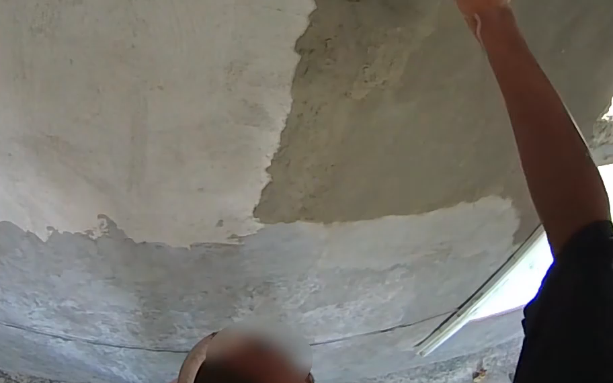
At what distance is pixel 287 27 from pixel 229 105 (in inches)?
6.60

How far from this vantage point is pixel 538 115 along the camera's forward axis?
0.344 meters

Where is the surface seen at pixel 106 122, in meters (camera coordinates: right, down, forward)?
(-0.343, -0.108, 0.645)

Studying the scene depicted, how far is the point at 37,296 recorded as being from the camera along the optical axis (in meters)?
1.144

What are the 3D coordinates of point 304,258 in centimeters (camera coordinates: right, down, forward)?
(-0.3, 18.2, 110.9)

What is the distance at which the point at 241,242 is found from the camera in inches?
39.10

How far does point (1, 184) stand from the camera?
725mm

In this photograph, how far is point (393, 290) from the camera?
138.4cm

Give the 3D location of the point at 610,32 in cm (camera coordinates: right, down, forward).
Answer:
(65.1, -28.8, 65.2)

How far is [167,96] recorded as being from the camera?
0.619 meters

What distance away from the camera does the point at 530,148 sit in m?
0.363

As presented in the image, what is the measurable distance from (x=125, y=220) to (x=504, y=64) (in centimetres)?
80.4

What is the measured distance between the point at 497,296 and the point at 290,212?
42.52 inches

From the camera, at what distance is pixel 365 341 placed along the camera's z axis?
69.87 inches

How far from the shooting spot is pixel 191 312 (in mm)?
1277
